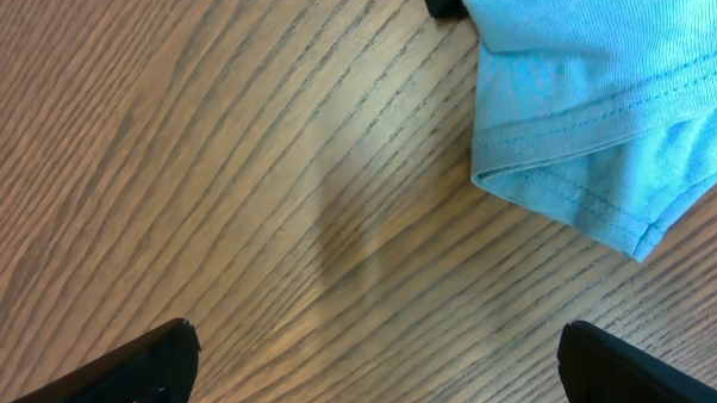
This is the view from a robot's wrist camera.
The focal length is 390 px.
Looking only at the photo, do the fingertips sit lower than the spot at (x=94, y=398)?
No.
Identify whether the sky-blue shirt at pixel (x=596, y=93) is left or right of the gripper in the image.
Right, no doubt.
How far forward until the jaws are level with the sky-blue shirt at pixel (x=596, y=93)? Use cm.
Estimated 6.4 centimeters.
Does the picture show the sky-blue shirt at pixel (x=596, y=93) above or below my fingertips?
The sky-blue shirt at pixel (x=596, y=93) appears above the fingertips in the picture.
